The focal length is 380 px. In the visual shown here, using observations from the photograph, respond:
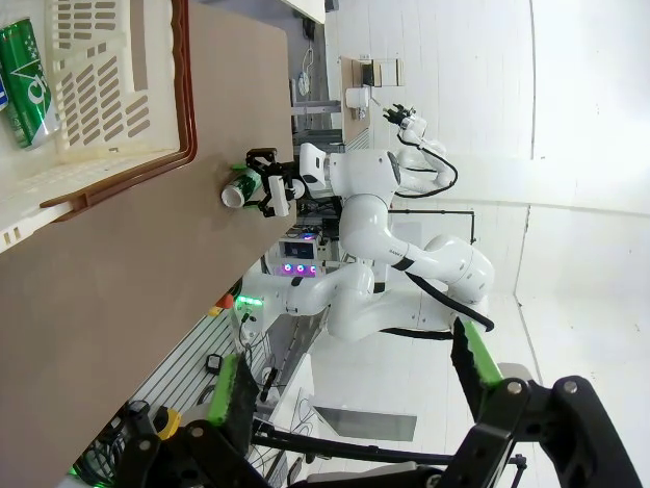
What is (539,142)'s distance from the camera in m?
3.942

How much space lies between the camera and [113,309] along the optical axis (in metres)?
0.466

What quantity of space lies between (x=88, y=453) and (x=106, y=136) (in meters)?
0.526

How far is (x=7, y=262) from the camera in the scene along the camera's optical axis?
0.296 m

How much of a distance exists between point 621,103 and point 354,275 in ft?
15.154

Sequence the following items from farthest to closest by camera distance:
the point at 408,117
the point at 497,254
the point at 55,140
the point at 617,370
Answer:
the point at 497,254 > the point at 617,370 > the point at 408,117 > the point at 55,140

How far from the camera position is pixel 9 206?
0.204m

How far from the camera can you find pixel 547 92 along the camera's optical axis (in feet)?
12.080

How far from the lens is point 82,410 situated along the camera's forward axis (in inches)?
15.49

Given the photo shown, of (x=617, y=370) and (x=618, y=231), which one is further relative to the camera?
(x=618, y=231)

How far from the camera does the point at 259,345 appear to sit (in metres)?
1.287

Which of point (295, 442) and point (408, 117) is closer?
point (295, 442)

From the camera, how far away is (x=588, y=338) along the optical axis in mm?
3596

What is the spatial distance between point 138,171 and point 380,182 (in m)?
0.537

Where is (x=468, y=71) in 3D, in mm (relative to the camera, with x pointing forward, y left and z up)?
(3915, -1692, 2049)

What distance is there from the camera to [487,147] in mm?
4198

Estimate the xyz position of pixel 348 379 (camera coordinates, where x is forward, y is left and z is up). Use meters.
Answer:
(3.739, -0.249, -1.404)

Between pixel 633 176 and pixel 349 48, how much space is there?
401.8cm

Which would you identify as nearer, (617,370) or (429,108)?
(617,370)

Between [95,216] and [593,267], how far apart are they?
5.527 metres

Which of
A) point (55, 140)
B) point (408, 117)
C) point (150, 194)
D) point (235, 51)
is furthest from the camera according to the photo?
point (408, 117)

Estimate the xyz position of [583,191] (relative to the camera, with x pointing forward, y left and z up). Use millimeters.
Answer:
(3956, -3279, 677)

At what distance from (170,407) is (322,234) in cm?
229.8
